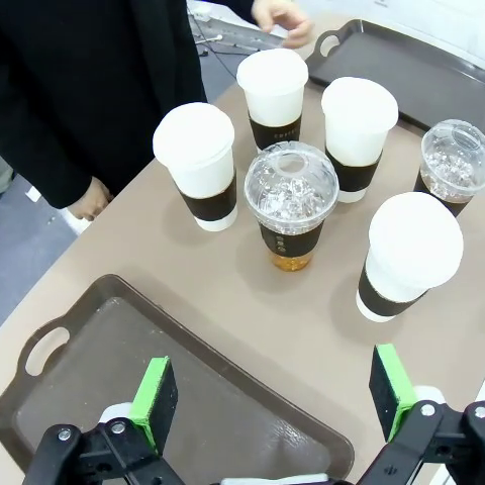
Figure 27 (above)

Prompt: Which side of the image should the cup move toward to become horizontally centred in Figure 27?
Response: left

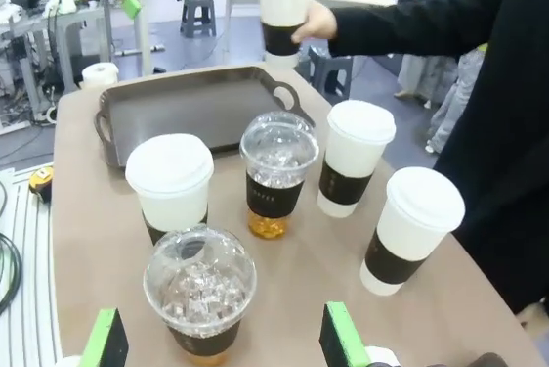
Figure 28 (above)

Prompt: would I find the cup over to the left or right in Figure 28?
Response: right

